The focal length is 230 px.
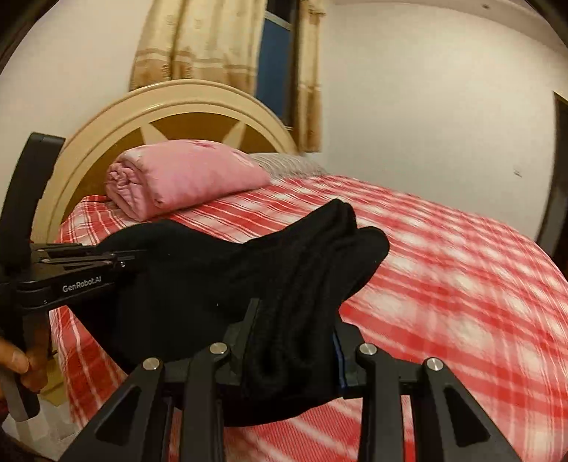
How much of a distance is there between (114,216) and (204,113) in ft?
2.49

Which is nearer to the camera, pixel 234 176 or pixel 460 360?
pixel 460 360

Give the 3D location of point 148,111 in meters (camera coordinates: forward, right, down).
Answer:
(0.823, -0.637, -0.571)

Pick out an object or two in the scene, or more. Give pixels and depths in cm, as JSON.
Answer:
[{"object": "headboard", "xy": [170, 103], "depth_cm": 89.5}]

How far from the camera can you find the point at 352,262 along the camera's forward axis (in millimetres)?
131

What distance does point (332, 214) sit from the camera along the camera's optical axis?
15.3 centimetres

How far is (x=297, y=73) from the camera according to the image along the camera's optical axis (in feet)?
5.15

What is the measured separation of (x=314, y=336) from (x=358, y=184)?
1.31 m

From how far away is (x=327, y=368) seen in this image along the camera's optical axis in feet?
0.28

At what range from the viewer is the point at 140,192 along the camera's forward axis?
562 millimetres

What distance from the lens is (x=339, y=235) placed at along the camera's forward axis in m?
0.15

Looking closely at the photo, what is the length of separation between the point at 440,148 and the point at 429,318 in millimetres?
1794

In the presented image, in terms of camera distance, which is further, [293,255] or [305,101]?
[305,101]

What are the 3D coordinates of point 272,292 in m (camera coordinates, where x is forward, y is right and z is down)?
(0.119, -0.006, 0.033)

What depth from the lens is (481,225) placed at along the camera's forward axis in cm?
83.9

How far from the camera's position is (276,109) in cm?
163.5

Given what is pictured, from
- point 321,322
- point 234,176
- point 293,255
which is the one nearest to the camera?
point 321,322

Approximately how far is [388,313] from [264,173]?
778 millimetres
